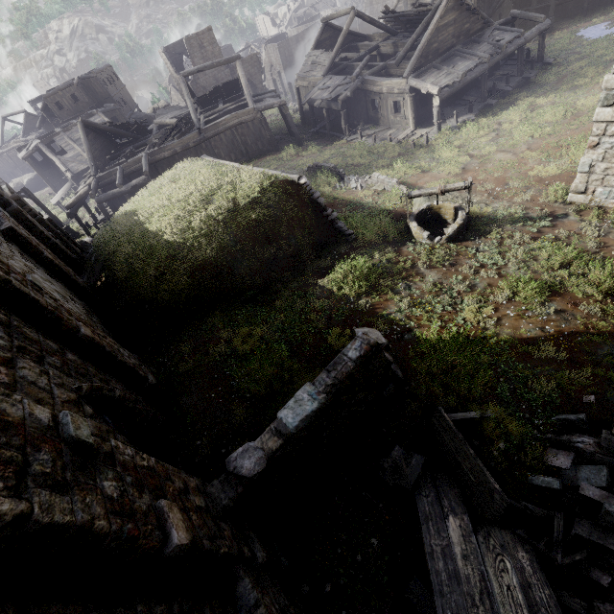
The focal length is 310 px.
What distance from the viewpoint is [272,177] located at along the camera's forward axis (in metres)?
10.8

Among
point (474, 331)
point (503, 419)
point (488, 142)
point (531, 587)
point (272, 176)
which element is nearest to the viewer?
point (531, 587)

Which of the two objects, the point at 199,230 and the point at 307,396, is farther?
the point at 199,230

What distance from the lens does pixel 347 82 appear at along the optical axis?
23.6 meters

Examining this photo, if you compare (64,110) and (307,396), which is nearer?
(307,396)

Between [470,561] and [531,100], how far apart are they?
26066 mm

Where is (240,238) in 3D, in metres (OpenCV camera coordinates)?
(-2.25, -2.32, 10.37)

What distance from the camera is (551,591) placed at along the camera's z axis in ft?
12.7

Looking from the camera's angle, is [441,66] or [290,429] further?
[441,66]

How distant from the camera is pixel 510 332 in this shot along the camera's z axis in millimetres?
7590

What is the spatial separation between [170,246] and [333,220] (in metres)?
6.00

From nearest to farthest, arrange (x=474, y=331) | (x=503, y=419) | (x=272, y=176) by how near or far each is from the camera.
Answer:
(x=503, y=419) < (x=474, y=331) < (x=272, y=176)

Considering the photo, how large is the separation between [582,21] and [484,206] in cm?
3482

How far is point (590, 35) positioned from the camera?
1025 inches

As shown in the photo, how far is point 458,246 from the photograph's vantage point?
10.9m

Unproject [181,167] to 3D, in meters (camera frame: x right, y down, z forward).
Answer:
(-6.02, -6.71, 14.76)

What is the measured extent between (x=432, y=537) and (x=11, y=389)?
5.78 m

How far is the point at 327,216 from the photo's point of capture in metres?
11.8

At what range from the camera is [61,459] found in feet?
8.14

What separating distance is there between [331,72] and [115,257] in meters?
25.4

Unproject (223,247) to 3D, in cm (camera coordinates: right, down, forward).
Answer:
(-275, -193, 1006)

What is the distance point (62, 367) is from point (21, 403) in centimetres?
251

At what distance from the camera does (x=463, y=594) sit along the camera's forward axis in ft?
12.8
